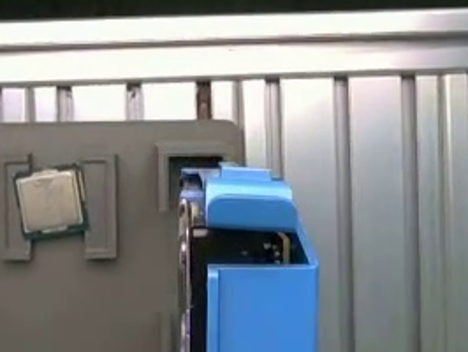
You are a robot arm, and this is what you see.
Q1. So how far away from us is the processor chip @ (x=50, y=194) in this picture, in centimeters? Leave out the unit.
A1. 38

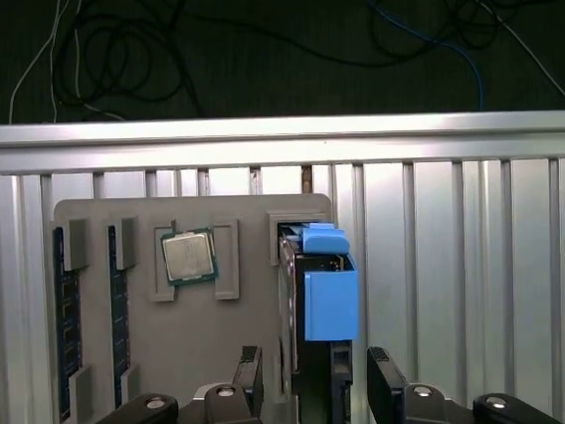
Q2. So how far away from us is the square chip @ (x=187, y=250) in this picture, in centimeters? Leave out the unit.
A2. 28

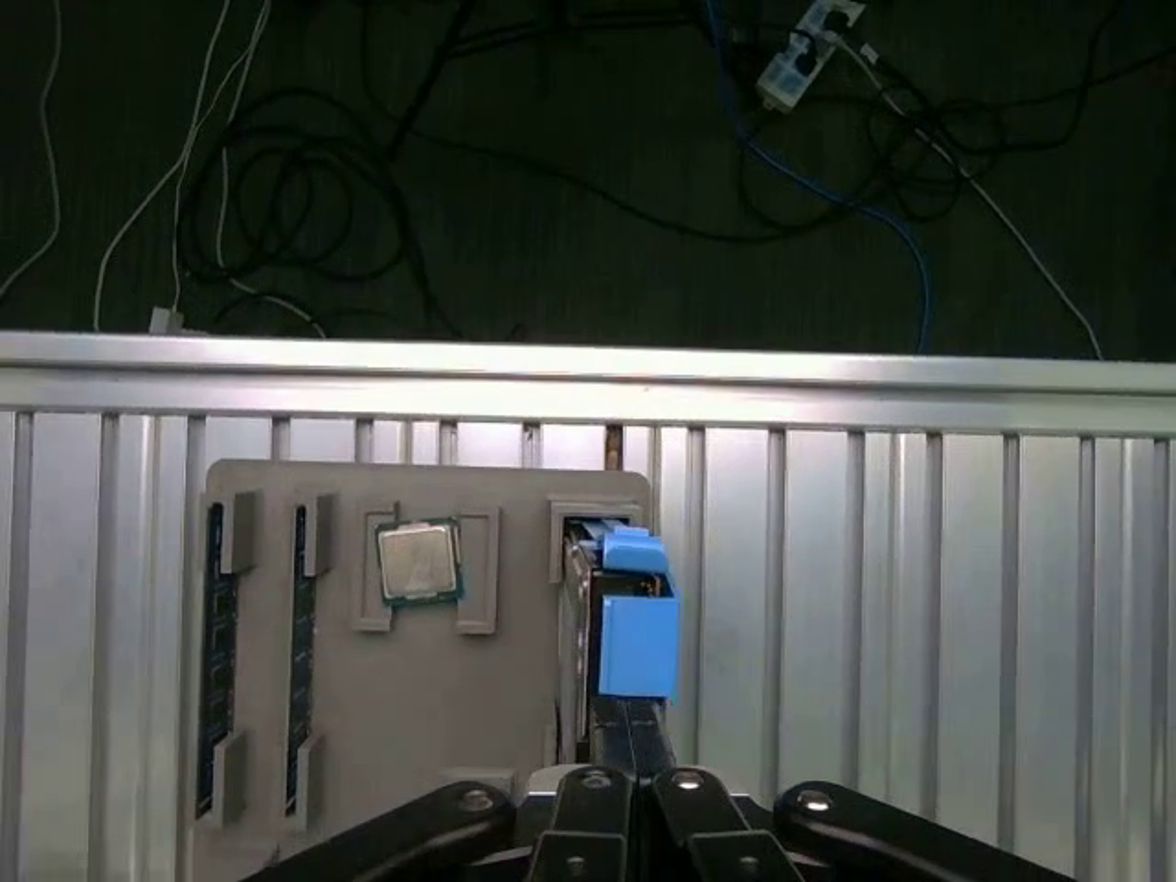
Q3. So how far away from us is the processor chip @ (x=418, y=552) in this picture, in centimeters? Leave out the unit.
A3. 33

